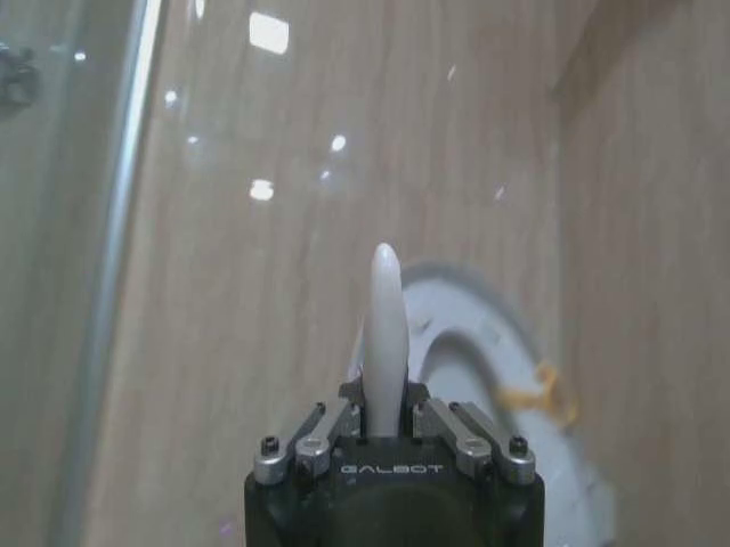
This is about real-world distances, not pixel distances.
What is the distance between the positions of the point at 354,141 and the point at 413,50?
0.29m

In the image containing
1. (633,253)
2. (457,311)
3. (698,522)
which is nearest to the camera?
(457,311)

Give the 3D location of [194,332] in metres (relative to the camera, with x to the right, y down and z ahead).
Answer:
(-0.356, 0.081, 0.752)

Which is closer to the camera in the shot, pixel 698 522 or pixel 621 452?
pixel 698 522

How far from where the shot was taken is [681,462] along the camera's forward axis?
702 millimetres

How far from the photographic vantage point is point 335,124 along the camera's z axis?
90.4 centimetres

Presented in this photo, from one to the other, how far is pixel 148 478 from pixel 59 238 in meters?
0.38

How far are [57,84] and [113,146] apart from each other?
0.12 meters

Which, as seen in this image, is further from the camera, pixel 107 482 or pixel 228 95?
pixel 228 95

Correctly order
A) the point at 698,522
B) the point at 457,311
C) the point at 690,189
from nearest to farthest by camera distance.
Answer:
the point at 457,311 < the point at 698,522 < the point at 690,189

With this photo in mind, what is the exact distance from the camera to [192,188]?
2.619 feet

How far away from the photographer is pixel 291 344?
2.613 ft

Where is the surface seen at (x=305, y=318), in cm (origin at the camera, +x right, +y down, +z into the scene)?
(-14.0, 6.5, 81.2)

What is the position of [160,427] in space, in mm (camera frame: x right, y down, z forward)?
(-403, 216, 711)

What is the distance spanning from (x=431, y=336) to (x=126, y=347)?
58.6 cm

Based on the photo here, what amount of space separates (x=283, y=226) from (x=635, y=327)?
80.6cm

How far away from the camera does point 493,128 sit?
102.7 cm

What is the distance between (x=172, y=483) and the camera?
27.62 inches

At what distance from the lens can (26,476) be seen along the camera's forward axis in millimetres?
605

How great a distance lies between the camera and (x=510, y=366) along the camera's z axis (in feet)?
1.91

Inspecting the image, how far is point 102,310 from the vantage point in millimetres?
683

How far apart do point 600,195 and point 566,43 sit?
408 mm

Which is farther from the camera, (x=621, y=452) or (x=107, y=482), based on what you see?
(x=621, y=452)
